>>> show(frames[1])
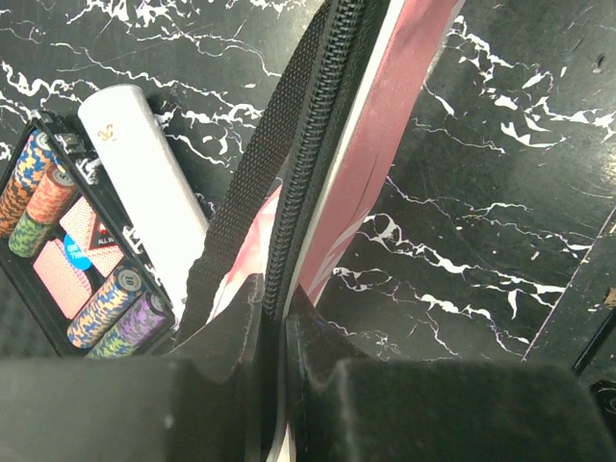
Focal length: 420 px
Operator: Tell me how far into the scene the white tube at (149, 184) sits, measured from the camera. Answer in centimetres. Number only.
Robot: 36.9
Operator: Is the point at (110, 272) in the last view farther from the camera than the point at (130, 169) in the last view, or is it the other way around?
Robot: point at (110, 272) in the last view
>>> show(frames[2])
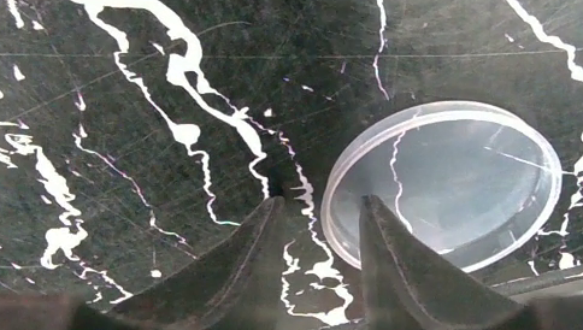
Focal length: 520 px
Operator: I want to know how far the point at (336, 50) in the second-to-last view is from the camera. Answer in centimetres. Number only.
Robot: 9.1
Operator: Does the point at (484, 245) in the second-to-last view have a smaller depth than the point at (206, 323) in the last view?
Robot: No
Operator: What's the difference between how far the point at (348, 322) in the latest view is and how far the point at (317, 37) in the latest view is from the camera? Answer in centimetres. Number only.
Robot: 8.0
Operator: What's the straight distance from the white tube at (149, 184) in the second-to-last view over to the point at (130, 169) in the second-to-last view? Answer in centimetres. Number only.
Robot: 2.4
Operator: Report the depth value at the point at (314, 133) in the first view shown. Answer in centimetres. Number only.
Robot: 9.6
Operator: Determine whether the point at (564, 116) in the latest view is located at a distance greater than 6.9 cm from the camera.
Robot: Yes
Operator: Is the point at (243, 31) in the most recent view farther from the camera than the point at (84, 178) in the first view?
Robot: No
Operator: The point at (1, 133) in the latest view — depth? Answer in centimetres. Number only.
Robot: 13.2
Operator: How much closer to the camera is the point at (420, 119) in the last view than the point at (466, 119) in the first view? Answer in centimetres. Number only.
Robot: 17.6
